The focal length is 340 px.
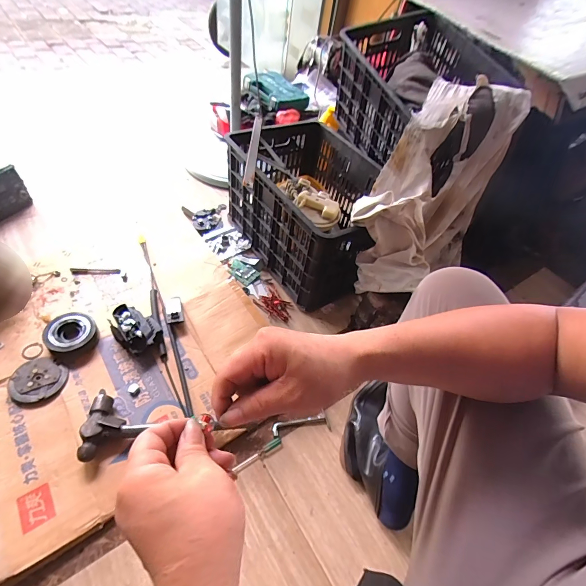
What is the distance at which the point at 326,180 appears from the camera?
3.959 feet

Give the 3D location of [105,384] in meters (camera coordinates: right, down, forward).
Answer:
(-0.411, 0.201, 0.743)

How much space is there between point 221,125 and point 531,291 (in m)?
1.316

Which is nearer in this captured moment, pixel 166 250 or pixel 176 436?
pixel 176 436

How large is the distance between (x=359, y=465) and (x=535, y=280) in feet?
3.184

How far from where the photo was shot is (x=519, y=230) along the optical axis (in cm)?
138.1

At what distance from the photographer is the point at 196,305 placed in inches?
35.00

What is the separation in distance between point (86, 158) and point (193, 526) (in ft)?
5.216

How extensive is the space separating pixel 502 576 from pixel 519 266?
1350mm

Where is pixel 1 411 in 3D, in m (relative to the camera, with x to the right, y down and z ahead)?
(-0.584, 0.238, 0.678)

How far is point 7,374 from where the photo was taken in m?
0.726

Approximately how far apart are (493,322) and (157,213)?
104.9cm

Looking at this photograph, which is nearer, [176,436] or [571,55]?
[176,436]

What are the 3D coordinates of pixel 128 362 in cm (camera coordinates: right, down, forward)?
(-38.1, 16.1, 78.4)

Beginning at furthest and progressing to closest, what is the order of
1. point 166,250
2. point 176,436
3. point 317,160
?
point 317,160 → point 166,250 → point 176,436

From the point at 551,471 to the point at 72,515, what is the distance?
2.346ft

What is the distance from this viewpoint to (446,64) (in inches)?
48.56

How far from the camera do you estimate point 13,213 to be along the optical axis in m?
1.041

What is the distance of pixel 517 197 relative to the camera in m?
1.354

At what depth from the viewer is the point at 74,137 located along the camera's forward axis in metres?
1.526

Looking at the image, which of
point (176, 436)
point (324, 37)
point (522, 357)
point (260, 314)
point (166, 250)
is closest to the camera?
point (176, 436)

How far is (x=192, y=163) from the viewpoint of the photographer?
133.3 centimetres
